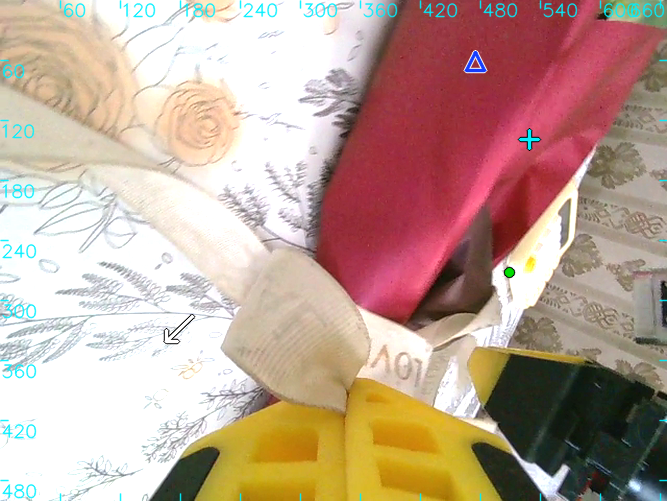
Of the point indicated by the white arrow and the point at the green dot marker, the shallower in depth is the point indicated by the white arrow.
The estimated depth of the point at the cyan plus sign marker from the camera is 16 cm.
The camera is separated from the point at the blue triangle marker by 14 cm.
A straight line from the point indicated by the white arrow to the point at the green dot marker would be 39 cm long.
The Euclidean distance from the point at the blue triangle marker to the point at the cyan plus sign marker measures 4 cm.
